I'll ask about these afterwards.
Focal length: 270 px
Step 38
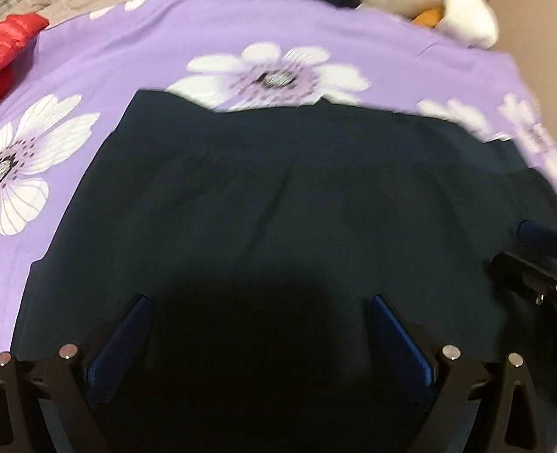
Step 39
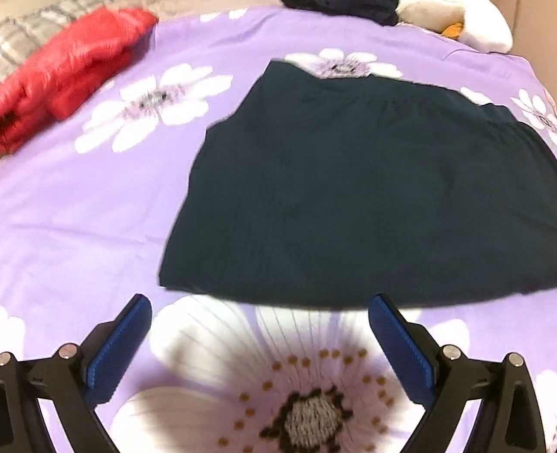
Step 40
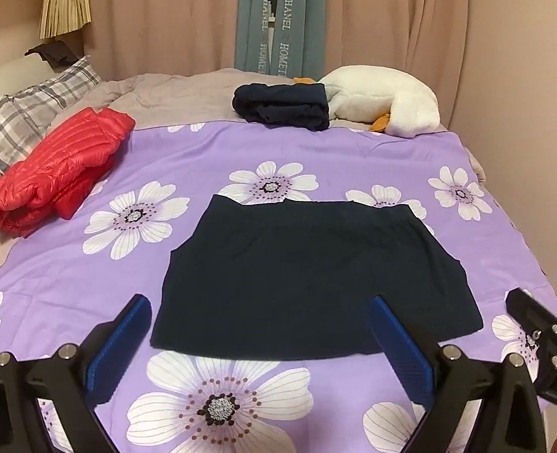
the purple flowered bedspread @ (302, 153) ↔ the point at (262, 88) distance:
248 mm
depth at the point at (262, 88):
766 mm
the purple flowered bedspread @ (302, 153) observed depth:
782 mm
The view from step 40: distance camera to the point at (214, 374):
322 mm
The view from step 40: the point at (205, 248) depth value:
463 mm
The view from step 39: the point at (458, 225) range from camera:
188 mm
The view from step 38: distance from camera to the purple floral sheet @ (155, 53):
295 mm
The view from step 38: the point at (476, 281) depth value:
128 mm
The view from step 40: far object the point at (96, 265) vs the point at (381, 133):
the point at (381, 133)
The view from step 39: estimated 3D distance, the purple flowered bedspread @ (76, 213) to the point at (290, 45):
532 mm
